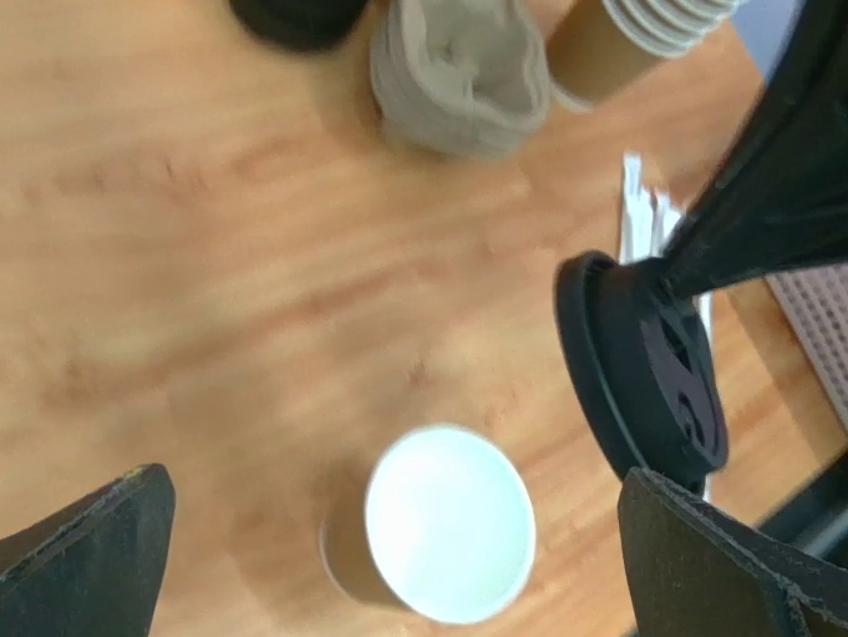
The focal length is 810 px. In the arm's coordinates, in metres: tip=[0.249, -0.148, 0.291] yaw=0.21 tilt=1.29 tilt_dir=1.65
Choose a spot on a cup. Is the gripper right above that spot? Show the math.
Cup: pixel (428, 549)
Going straight down, the gripper lands at: (154, 620)
Error right in the image ≈ 0.104 m
Error up in the image ≈ 0.029 m
Image right, in the arm's axes = (cos(yaw), sin(yaw)) = (cos(0.21), sin(0.21)) = (0.978, 0.208)
Image up, in the arm's axes = (-sin(yaw), cos(yaw)) = (-0.208, 0.978)
Move = error right * image right + error up * image up = 0.104 * (0.978, 0.208) + 0.029 * (-0.208, 0.978) = (0.096, 0.050) m
Target = tip + move = (0.249, -0.148) + (0.096, 0.050) = (0.345, -0.098) m
Distance to move = sqrt(0.096^2 + 0.050^2) = 0.108 m
Lined up (within 0.02 m)? 0.108 >= 0.02, so no
